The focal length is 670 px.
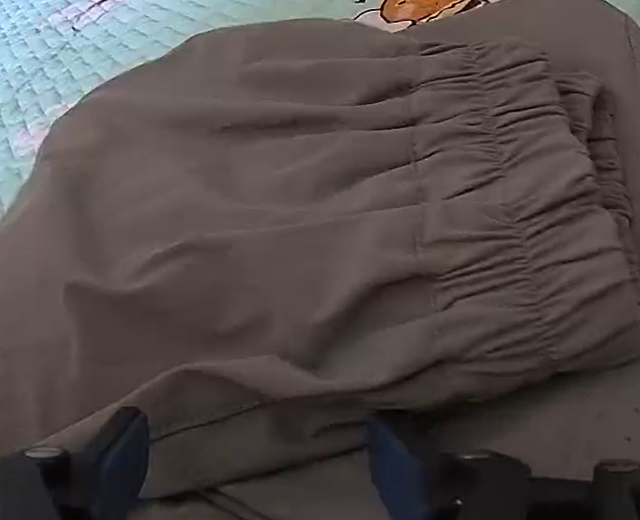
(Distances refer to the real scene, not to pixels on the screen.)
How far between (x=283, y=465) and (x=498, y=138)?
0.109m

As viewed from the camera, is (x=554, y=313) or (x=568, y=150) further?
(x=568, y=150)

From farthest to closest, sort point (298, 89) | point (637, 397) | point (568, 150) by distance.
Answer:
point (298, 89) > point (568, 150) > point (637, 397)

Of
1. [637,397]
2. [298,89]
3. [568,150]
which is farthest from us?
[298,89]

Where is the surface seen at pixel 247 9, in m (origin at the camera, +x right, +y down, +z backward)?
(-0.047, -0.168, -0.430)

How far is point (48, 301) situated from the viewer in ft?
0.716

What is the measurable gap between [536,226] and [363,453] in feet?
0.233

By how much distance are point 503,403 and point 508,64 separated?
0.109 m

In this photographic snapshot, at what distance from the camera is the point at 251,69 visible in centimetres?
25.9

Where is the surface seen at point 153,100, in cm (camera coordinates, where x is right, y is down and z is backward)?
(-7.2, -6.9, -28.2)

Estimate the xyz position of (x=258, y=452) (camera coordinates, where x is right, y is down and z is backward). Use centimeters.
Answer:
(-1.5, 4.9, -16.7)

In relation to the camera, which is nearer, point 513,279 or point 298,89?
point 513,279

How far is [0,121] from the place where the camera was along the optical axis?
462 mm

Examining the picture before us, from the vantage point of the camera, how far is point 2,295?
23.8 centimetres

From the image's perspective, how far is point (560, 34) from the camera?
0.746 ft

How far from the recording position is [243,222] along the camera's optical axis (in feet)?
0.676

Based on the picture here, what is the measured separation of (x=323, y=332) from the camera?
17.0cm

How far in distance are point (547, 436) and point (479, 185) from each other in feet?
0.231

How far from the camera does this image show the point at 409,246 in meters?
0.172

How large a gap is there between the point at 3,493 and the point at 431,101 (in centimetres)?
16.9

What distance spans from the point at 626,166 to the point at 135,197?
172 millimetres

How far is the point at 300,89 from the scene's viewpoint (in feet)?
0.785
